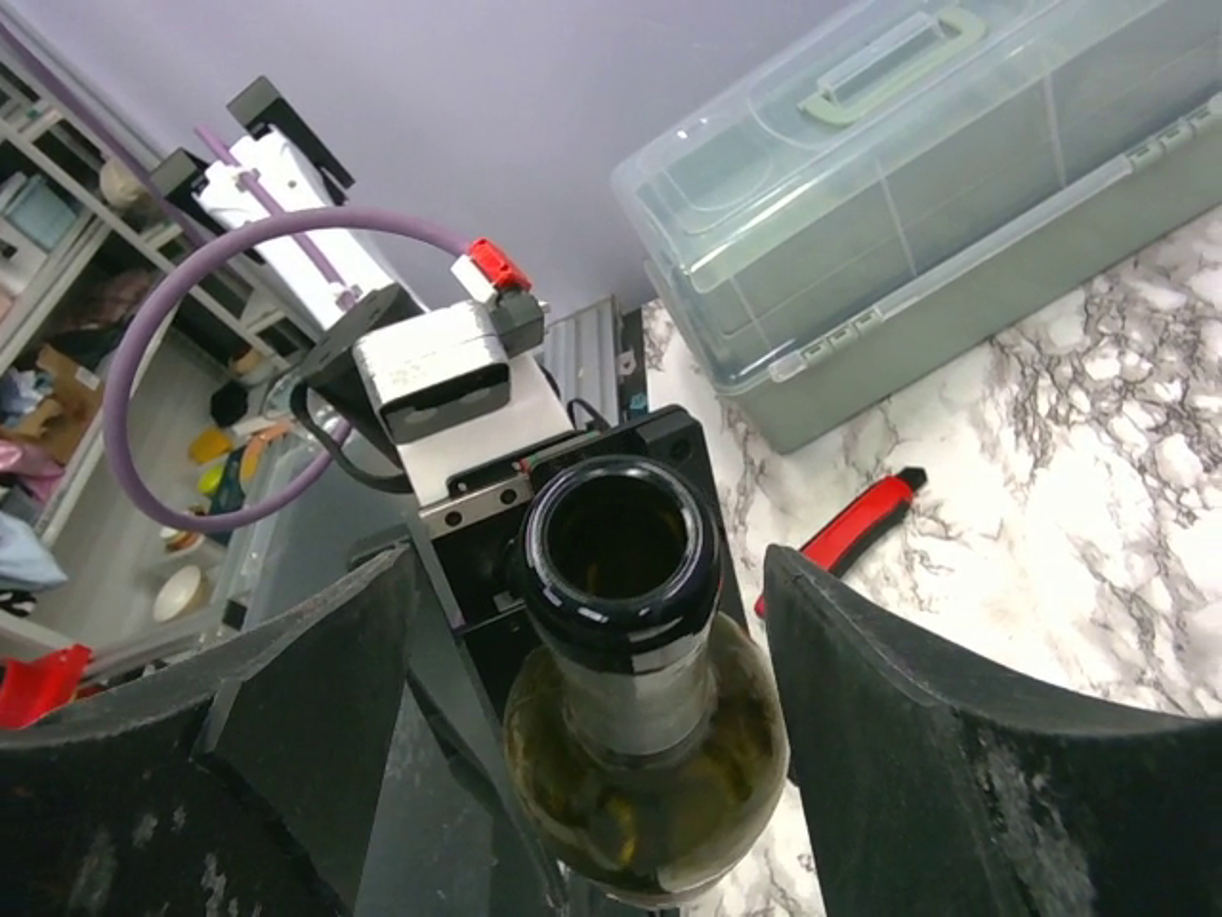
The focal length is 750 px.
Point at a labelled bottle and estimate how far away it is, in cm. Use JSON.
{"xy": [646, 749], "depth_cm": 14.9}
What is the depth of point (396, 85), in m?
0.681
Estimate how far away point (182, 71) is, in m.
0.660
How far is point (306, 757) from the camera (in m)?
0.095
